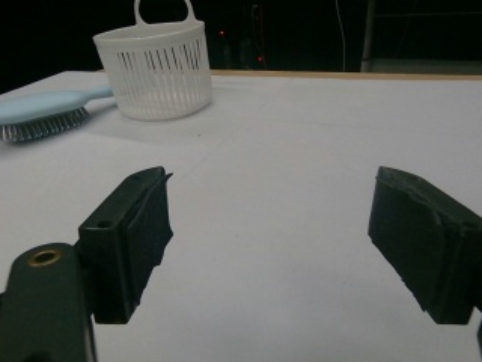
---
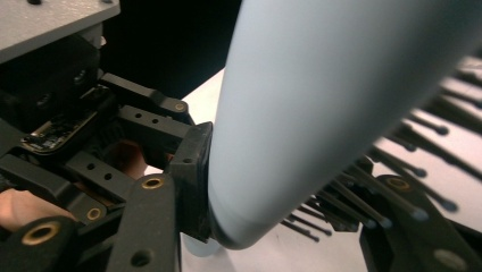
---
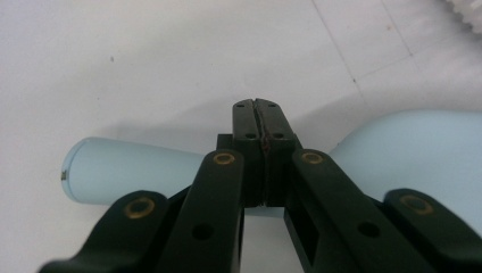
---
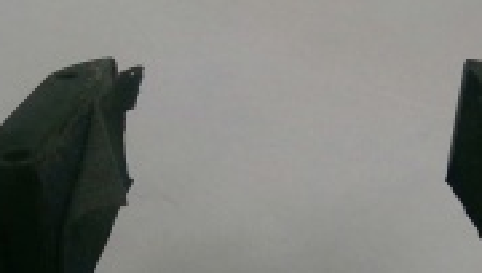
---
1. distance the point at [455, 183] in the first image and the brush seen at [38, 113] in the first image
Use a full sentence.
The direct distance between the point at [455, 183] in the first image and the brush seen at [38, 113] in the first image works out to 40.4 cm.
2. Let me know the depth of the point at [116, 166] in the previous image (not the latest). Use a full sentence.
The z-distance from the camera to the point at [116, 166] in the previous image (not the latest) is 11.4 cm.
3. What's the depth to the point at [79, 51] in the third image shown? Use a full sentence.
The camera sees the point at [79, 51] in the third image shown at a depth of 13.8 cm.
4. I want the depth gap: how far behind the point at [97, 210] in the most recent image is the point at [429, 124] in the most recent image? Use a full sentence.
How much farther the point at [429, 124] in the most recent image is than the point at [97, 210] in the most recent image from the camera: 9.7 cm.
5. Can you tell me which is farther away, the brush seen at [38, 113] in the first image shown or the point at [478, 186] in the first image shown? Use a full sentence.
Looking at the brush seen at [38, 113] in the first image shown and the point at [478, 186] in the first image shown, the one further back is the brush seen at [38, 113] in the first image shown.
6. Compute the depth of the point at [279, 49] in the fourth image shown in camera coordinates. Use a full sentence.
The depth of the point at [279, 49] in the fourth image shown is 21.1 cm.
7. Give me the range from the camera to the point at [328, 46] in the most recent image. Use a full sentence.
The depth of the point at [328, 46] in the most recent image is 21.4 cm.
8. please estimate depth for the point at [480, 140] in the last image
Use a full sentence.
The depth of the point at [480, 140] in the last image is 9.7 cm.
